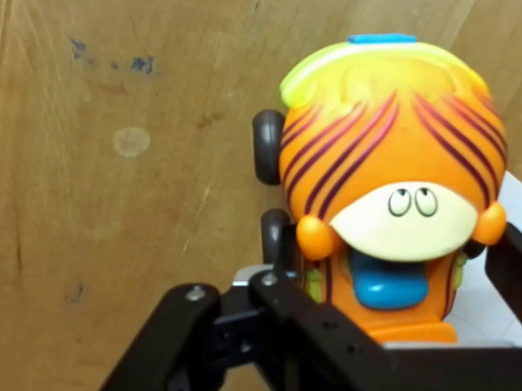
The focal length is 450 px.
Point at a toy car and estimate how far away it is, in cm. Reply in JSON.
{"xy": [382, 153], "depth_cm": 13.0}
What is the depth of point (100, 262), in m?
0.23
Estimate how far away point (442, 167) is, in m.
0.13
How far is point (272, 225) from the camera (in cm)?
17.0
